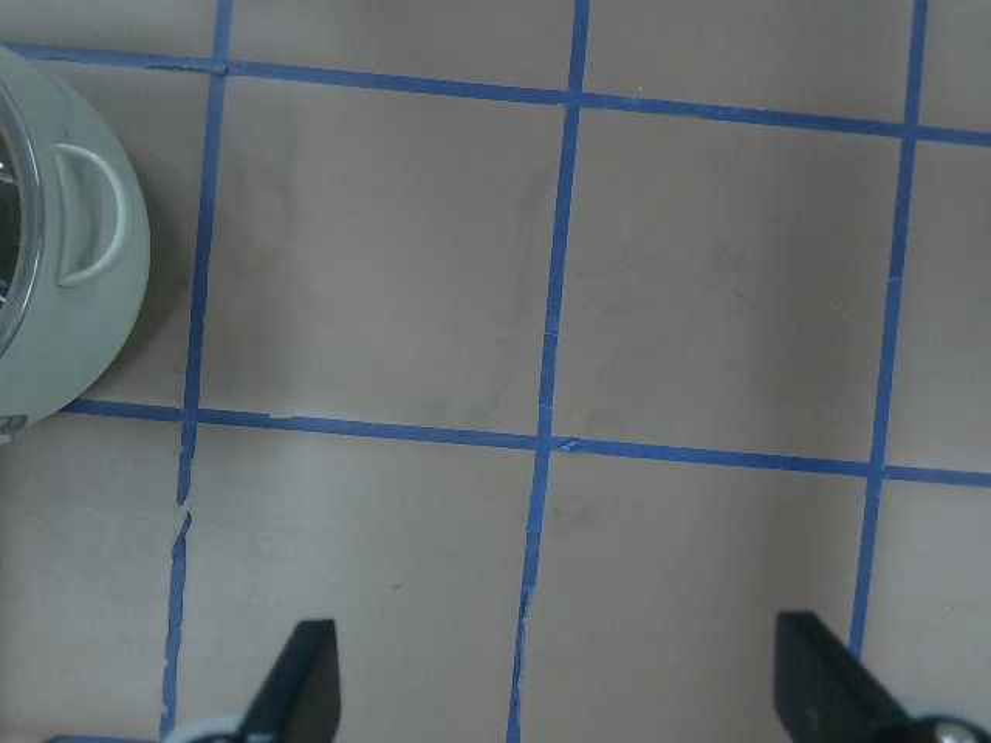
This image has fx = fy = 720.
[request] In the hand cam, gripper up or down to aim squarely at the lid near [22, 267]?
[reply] Up, toward the lid near [22, 267].
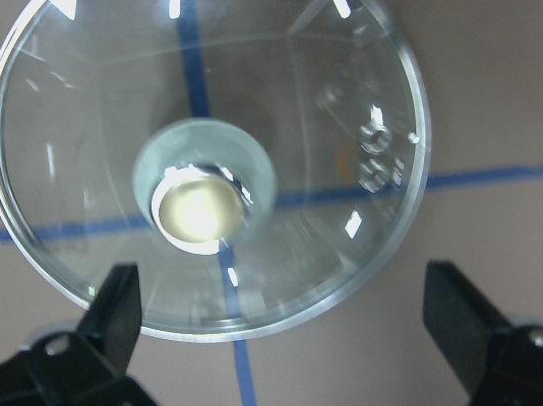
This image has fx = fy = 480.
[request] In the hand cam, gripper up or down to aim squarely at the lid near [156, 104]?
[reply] Up, toward the lid.
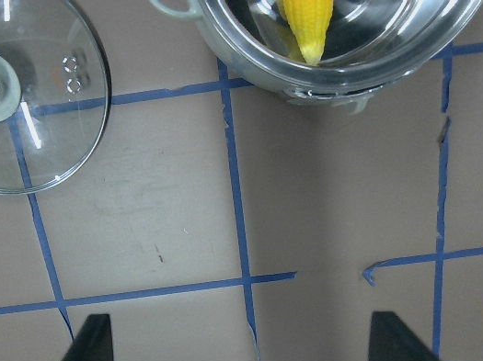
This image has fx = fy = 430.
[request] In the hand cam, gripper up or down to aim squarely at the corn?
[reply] Up, toward the corn.
